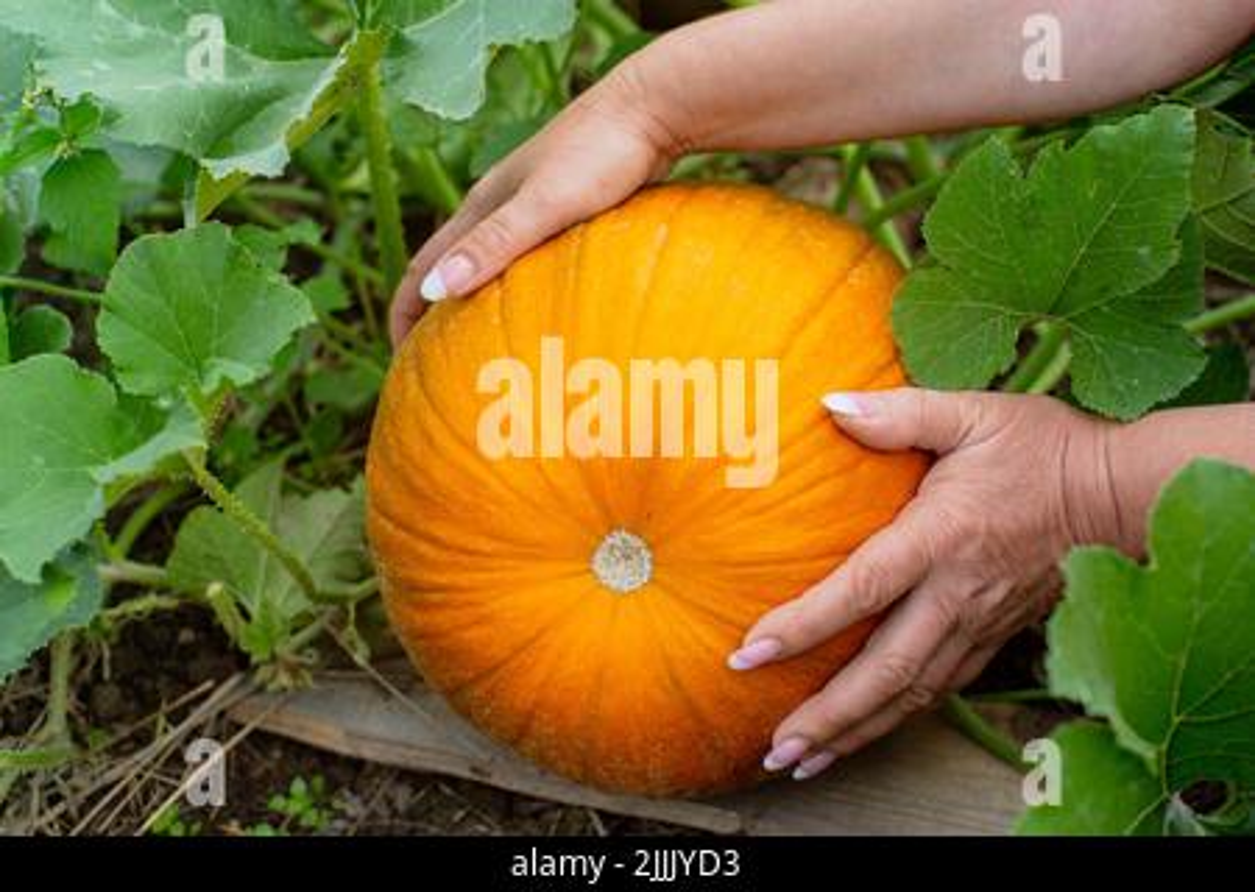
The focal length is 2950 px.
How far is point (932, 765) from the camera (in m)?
1.322
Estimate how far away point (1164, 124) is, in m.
1.116
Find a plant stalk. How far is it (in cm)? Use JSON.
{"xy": [383, 179], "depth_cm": 134.7}
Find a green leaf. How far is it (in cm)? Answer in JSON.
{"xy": [1063, 266], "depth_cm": 115.7}
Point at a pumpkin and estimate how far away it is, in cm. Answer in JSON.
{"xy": [637, 531], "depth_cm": 118.9}
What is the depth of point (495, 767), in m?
1.334
